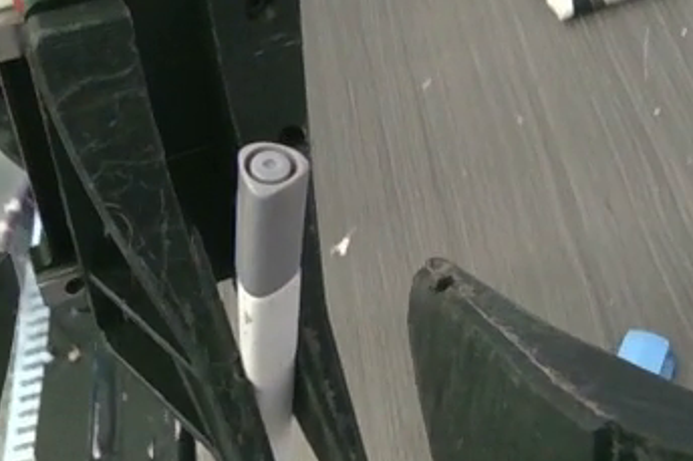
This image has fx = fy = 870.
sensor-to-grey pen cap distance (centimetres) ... 15
